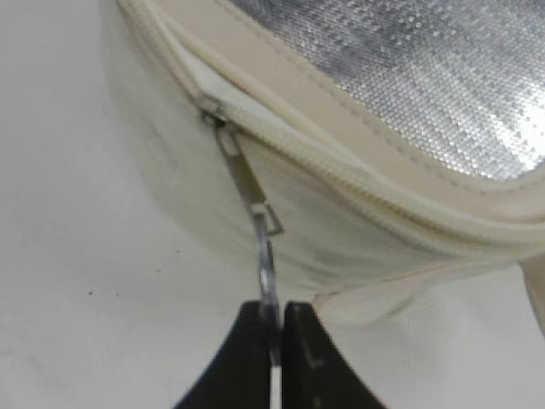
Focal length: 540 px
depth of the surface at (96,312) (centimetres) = 20.9
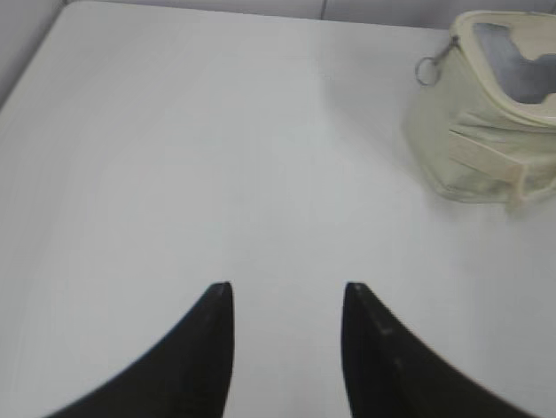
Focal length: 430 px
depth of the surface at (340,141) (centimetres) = 48.5
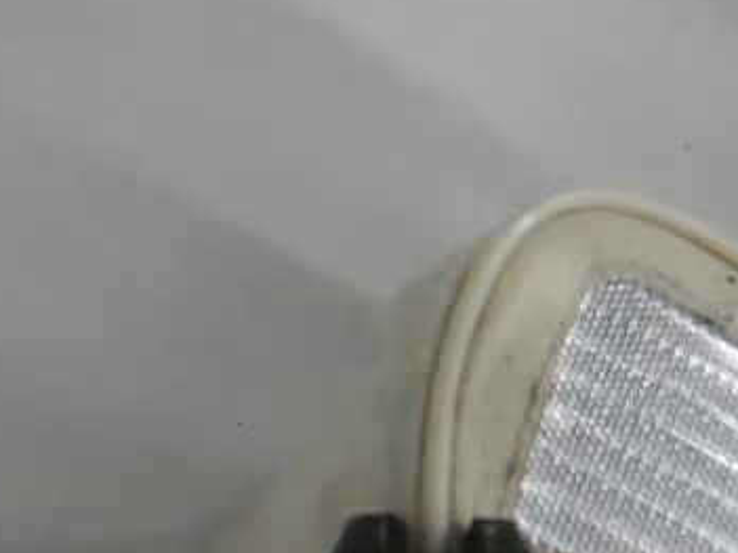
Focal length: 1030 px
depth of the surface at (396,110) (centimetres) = 30.9
